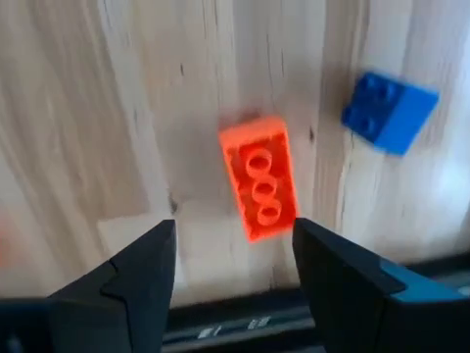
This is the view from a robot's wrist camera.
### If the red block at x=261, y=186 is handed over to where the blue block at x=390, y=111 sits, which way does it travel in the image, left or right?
Right

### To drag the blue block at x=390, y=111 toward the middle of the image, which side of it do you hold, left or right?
Left

